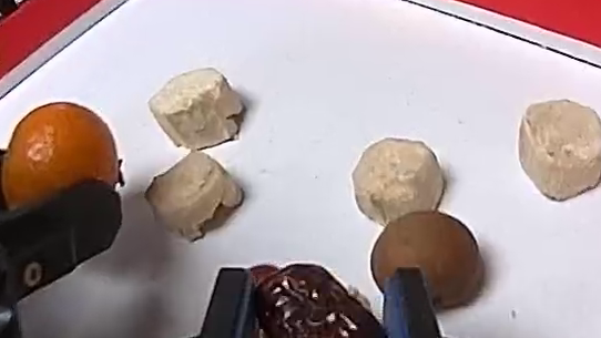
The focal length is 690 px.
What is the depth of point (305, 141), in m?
0.204
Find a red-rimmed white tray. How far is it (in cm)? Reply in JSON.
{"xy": [349, 37], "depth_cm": 23.6}
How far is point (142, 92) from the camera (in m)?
0.243
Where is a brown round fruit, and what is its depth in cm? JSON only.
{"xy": [429, 242], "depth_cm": 14.6}
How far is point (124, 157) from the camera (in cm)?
21.9
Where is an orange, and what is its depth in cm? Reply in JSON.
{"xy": [59, 146], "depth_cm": 16.2}
